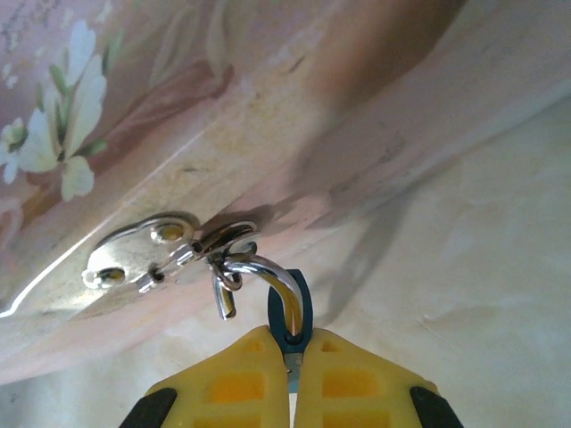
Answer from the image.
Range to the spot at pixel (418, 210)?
Estimated at 4.4 inches.

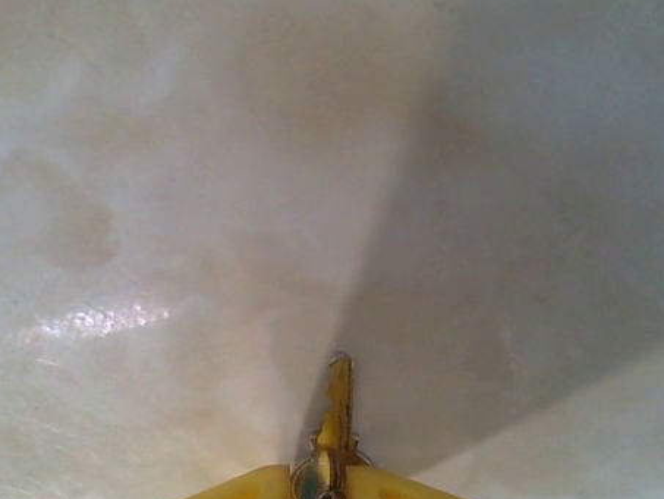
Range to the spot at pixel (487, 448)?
Estimated at 3.5 inches.

